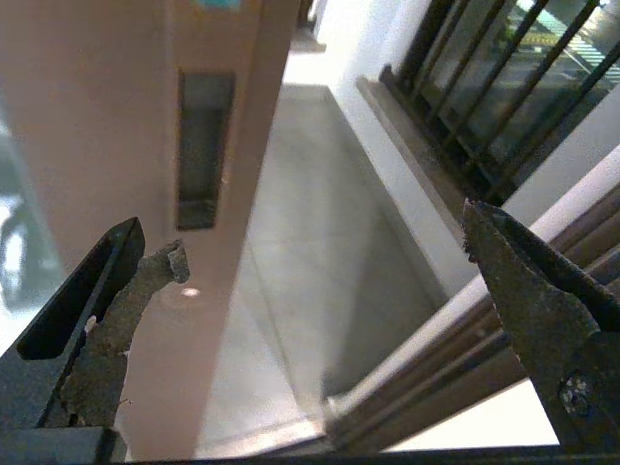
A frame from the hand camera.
[INFO] the dark outer railing near column 495, row 77 depth from viewpoint: 4.4 feet
[INFO] the balcony floor near column 301, row 212 vs the spot at pixel column 290, row 433 nearer camera: the spot at pixel column 290, row 433
[INFO] the spot at pixel column 449, row 369 distance from viewpoint: 2.2 feet
[INFO] viewer distance to the spot at pixel column 398, row 336: 4.4 feet
[INFO] the spot at pixel column 290, row 333 distance from lens: 4.1 feet
[INFO] the spot at pixel column 321, row 325 camera depth: 4.2 feet
